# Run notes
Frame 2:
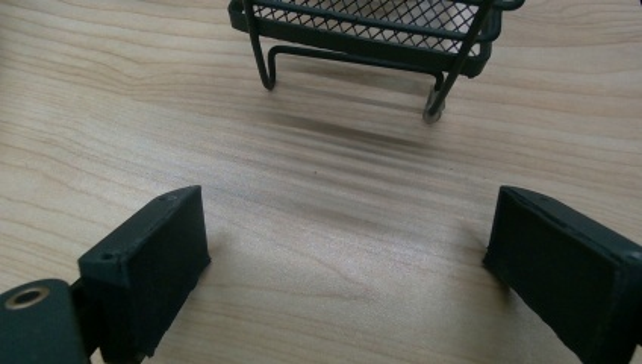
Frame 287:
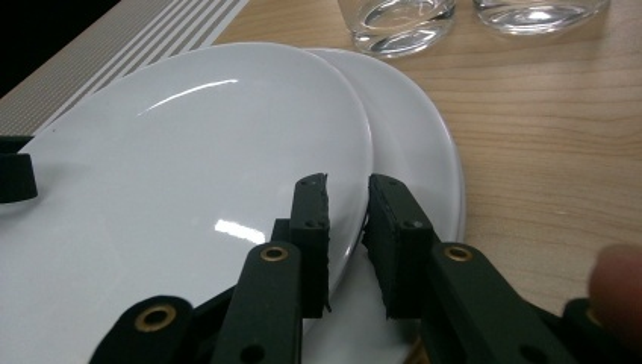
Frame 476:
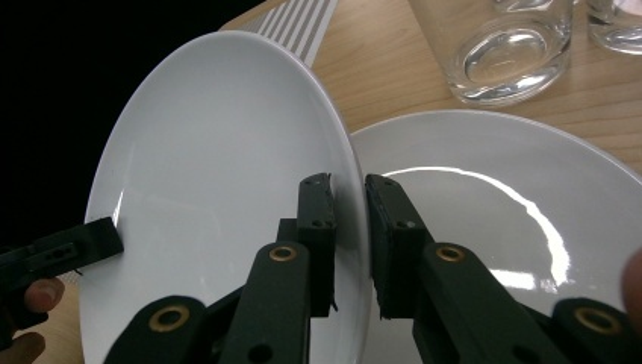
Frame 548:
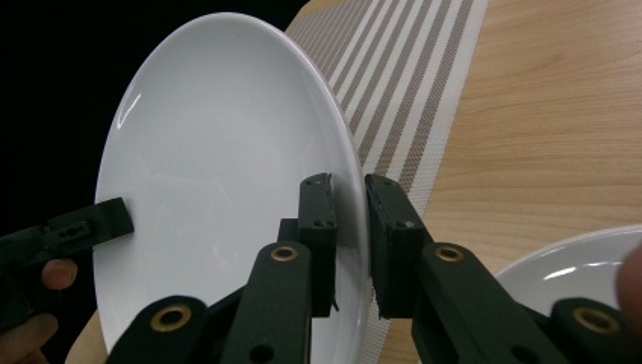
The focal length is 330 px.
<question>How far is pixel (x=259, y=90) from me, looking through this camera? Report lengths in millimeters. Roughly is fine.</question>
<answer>Approx. 148mm.</answer>
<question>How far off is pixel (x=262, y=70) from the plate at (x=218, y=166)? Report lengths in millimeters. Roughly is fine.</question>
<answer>Approx. 58mm.</answer>
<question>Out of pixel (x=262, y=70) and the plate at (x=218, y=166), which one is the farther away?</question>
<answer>The plate at (x=218, y=166).</answer>
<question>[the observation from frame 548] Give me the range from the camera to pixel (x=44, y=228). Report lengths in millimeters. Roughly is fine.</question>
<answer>Approx. 194mm.</answer>
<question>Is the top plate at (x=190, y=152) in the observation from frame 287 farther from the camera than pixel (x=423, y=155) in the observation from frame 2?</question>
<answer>Yes.</answer>
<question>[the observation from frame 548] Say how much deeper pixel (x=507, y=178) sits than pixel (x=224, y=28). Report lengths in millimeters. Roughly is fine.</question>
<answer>Approx. 42mm.</answer>
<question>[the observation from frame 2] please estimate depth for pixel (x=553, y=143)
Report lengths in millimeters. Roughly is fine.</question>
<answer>Approx. 117mm.</answer>
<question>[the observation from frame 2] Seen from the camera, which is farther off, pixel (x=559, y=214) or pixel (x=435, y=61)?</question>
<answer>Pixel (x=435, y=61).</answer>
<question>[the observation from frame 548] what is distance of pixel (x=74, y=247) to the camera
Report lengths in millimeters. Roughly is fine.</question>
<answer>Approx. 192mm.</answer>
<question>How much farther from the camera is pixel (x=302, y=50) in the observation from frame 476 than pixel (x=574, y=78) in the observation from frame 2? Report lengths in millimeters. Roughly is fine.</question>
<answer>238mm.</answer>
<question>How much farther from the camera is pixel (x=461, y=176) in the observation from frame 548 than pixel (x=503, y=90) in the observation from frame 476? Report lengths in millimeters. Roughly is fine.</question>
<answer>30mm.</answer>
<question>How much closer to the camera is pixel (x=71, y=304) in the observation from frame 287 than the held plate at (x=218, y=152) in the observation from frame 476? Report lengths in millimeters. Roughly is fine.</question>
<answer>43mm.</answer>
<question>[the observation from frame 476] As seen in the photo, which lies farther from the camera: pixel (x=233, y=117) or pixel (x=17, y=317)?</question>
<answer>Pixel (x=17, y=317).</answer>
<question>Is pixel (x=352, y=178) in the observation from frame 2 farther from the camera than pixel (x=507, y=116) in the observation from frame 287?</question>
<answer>No.</answer>
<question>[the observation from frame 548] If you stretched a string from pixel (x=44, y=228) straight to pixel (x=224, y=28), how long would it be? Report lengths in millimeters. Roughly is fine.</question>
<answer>Approx. 162mm.</answer>
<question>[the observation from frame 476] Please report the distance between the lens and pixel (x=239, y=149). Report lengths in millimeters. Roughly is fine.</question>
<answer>Approx. 166mm.</answer>
